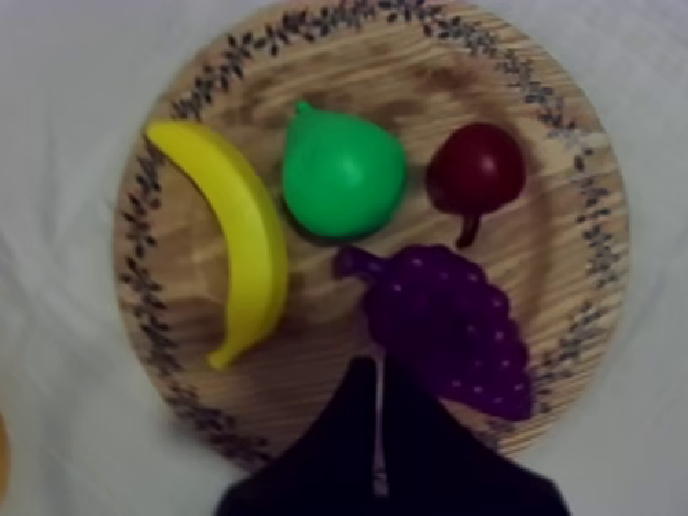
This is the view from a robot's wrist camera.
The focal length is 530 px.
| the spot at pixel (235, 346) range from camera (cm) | 30.7 |
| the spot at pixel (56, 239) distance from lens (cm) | 34.6 |
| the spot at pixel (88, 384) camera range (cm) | 34.0 |
